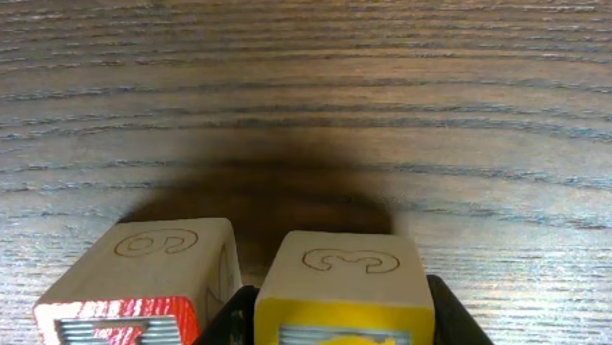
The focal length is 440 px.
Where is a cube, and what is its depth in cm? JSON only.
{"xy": [345, 319], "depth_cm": 7.3}
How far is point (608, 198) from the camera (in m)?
0.100
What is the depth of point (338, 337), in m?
0.074
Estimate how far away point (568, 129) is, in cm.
9.6
